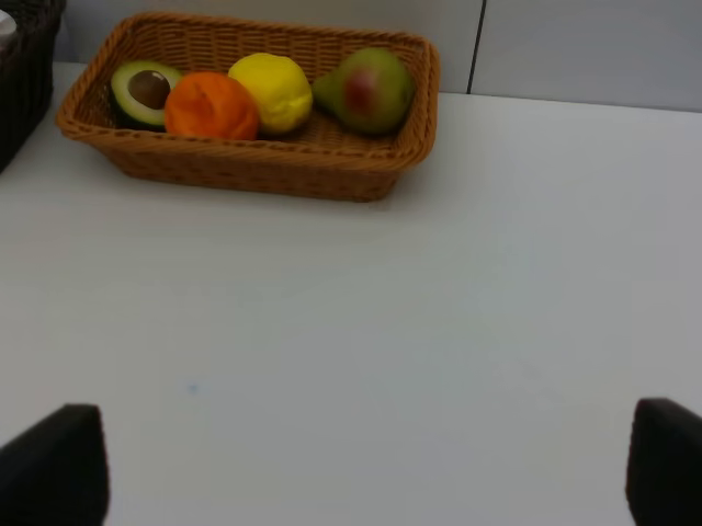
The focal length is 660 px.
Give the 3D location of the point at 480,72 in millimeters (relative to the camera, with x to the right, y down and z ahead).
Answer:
(126, -185, 633)

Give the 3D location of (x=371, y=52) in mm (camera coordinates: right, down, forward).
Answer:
(19, -179, 553)

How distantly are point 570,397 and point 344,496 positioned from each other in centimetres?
15.3

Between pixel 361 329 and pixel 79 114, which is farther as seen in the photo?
pixel 79 114

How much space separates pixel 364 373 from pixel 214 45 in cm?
36.7

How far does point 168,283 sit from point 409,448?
0.681ft

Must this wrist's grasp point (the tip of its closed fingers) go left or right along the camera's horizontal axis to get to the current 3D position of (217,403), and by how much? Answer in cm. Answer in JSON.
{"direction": "left", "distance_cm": 8.4}

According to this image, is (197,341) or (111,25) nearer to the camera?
(197,341)

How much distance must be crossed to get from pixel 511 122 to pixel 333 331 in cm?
29.9

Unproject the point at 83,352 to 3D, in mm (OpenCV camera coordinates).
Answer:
(-169, 54, 426)

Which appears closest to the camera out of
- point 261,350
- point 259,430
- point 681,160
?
point 259,430

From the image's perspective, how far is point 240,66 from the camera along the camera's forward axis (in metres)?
0.55

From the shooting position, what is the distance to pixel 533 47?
610 millimetres

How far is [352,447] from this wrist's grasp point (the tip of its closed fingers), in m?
0.27

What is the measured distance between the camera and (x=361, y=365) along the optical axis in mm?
421

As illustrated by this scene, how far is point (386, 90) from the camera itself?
0.54m

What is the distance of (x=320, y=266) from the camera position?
0.48 m

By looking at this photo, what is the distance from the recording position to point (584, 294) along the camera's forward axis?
467 millimetres

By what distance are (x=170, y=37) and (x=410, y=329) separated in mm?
376

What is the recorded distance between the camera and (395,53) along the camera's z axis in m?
0.59

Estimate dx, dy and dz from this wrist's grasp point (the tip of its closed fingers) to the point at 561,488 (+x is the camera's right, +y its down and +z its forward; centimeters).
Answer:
(11.2, 9.1, 24.6)

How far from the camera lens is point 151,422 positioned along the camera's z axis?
0.39 metres

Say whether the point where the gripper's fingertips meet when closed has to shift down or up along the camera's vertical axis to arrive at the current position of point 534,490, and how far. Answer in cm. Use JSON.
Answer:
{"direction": "down", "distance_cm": 9.1}

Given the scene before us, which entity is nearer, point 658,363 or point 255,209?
point 658,363

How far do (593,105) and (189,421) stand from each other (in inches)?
18.90

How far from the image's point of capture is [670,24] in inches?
22.84

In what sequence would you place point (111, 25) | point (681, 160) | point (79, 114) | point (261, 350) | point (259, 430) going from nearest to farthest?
point (259, 430) → point (261, 350) → point (79, 114) → point (681, 160) → point (111, 25)
